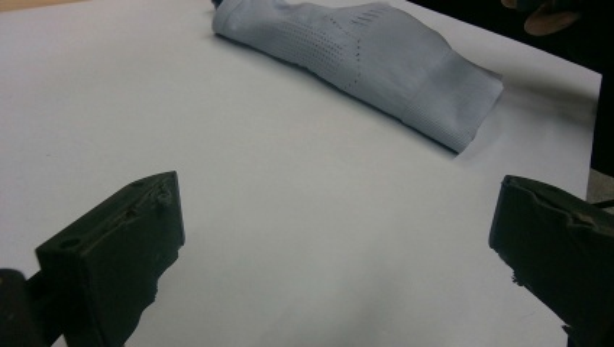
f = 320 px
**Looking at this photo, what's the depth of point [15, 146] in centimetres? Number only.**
18.7

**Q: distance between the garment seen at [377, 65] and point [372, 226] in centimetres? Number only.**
14.8

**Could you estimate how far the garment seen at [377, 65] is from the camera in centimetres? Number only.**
26.5

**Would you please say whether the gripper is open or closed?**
The gripper is open.

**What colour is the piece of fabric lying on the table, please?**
The fabric is greyish blue.

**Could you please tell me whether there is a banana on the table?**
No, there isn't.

